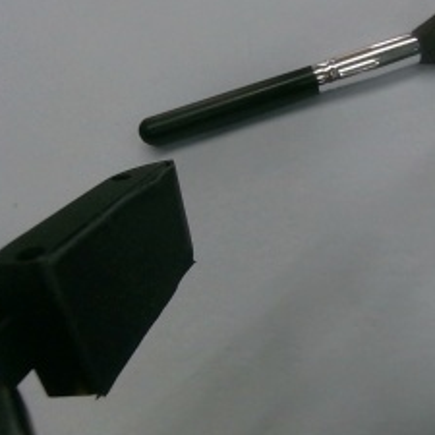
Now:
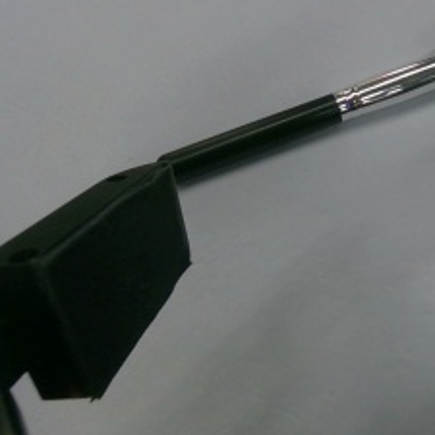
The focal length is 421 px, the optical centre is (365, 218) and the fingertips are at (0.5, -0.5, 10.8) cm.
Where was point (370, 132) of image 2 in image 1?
[348, 105]
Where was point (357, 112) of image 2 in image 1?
[334, 84]
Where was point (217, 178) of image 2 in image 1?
[199, 143]
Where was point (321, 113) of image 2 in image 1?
[299, 83]
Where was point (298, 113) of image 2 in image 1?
[277, 83]
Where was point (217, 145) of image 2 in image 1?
[199, 111]
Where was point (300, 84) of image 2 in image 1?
[280, 57]
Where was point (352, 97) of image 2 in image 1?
[330, 69]
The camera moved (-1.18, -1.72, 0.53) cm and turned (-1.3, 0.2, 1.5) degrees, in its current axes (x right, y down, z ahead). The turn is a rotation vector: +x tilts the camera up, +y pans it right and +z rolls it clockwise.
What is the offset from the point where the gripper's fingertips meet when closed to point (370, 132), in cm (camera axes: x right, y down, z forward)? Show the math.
Match in image 1: (348, 105)
Lens distortion: small
Corrected for the turn = (348, 105) rotated by (1.3, -0.2, -1.5) degrees = (343, 95)
Shift in y = 95 - 132 = -37 px
Pixels from centre = 95 - 218 = -123 px
Depth = (focal length * move down - pixels from centre * move ahead) / shift = (421 * (-1.72) - (-123) * 0.53) / (-37) = (-724.12 - (-65.19)) / (-37) = -658.93 / (-37) = 17.8 cm
Right of the camera = (x - centre x) * depth / focal length = (370 - 365) * 17.8 / 421 = 0.2 cm
Down from the camera = (y - centre y) * depth / focal length = (132 - 218) * 17.8 / 421 = -3.6 cm
Offset = (right, down, depth) - fingertips = (0.2, -3.6, 17.8) - (0.5, -0.5, 10.8) = (-0.3, -3.1, 7.0) cm
Would the fingertips close on that exact spot? no
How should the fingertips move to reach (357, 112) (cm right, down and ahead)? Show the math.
Match in image 1: (334, 84)
Lens distortion: small
Corrected for the turn = (334, 84) rotated by (1.3, -0.2, -1.5) degrees = (329, 74)
Shift in y = 74 - 112 = -38 px
Pixels from centre = 74 - 218 = -144 px
Depth = (focal length * move down - pixels from centre * move ahead) / shift = (421 * (-1.72) - (-144) * 0.53) / (-38) = (-724.12 - (-76.32)) / (-38) = -647.8 / (-38) = 17.0 cm
Right of the camera = (x - centre x) * depth / focal length = (357 - 365) * 17.0 / 421 = -0.3 cm
Down from the camera = (y - centre y) * depth / focal length = (112 - 218) * 17.0 / 421 = -4.3 cm
Offset = (right, down, depth) - fingertips = (-0.3, -4.3, 17.0) - (0.5, -0.5, 10.8) = (-0.8, -3.8, 6.2) cm
Would the fingertips close on that exact spot? no
